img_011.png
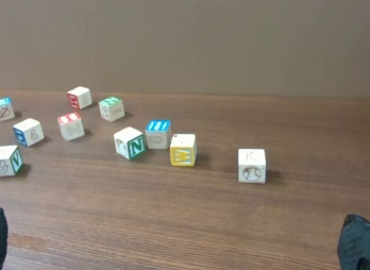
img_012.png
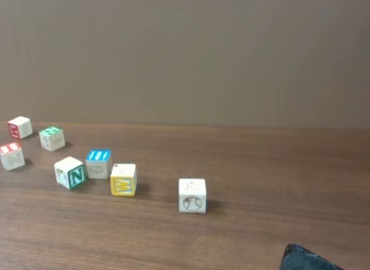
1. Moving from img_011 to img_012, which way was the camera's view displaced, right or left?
right
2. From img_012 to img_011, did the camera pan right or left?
left
